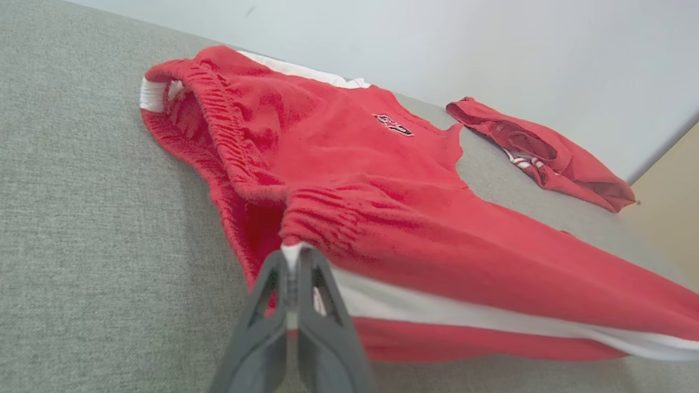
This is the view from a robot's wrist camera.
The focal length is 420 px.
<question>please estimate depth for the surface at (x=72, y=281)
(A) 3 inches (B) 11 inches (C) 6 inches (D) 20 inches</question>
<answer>C</answer>
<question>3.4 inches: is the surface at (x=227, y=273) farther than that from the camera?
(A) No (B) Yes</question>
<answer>B</answer>
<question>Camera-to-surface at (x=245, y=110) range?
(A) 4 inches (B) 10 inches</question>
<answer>B</answer>
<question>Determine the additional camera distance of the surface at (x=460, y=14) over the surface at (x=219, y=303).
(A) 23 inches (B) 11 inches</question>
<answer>A</answer>
